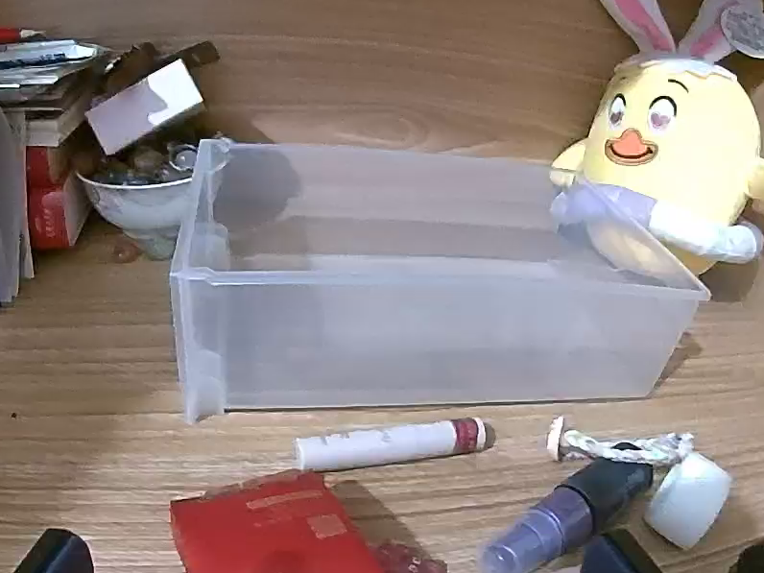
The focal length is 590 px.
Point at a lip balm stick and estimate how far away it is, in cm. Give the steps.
Position in the image: (410, 441)
Edges: (294, 457), (490, 432)
Apparent span = sqrt((490 - 294)^2 + (457 - 432)^2) = 198 px
True span: about 8.7 cm
Depth = focal length * true span / apparent span = 590 * 8.7 / 198 = 25.9 cm
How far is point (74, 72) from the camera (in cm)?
27.7
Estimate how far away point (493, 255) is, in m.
0.407
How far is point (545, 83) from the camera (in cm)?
43.1
